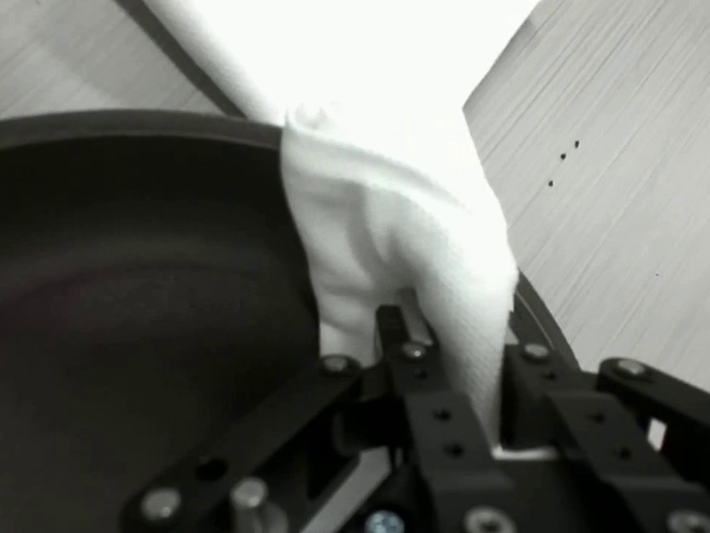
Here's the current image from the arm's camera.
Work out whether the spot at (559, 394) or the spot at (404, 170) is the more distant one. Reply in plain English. The spot at (404, 170) is deeper.
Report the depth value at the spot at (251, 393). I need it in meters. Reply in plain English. 0.208 m from the camera.
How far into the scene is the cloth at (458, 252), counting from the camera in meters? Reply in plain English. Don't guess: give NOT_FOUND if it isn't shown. Roughly 0.135 m from the viewpoint.
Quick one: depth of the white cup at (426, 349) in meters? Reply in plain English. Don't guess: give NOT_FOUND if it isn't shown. NOT_FOUND
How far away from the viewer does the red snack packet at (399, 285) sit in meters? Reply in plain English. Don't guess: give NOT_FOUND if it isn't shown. NOT_FOUND
